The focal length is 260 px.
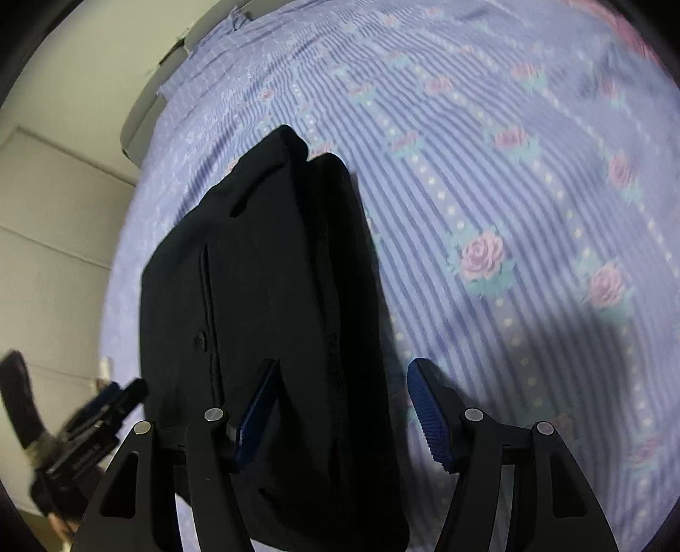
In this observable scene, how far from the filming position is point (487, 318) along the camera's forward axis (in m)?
0.091

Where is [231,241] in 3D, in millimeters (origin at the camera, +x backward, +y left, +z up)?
(-160, 74, 34)

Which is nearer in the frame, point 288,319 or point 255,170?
point 288,319

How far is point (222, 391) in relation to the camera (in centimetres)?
14.8

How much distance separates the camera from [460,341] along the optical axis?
9.5 centimetres

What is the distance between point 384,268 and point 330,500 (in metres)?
0.108

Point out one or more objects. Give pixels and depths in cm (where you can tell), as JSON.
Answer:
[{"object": "sheet", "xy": [510, 169], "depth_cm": 9.5}, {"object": "pants", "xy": [272, 276], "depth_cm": 12.6}, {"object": "pale wall", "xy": [63, 212]}]

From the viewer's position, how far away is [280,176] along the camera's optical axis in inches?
5.25

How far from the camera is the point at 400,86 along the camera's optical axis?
0.471 feet

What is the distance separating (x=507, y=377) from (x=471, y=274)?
0.044m

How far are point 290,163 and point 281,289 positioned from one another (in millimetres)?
71

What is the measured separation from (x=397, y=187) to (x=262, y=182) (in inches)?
3.12

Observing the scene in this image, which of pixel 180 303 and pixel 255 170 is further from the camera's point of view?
pixel 180 303

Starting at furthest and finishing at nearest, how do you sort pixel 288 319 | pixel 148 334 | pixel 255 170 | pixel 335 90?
1. pixel 148 334
2. pixel 335 90
3. pixel 255 170
4. pixel 288 319

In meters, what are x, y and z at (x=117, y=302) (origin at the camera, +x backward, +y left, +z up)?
(-0.496, 0.587, -0.026)

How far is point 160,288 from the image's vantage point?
219mm

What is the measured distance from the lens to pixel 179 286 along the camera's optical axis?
0.637 feet

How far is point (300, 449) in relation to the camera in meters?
0.099
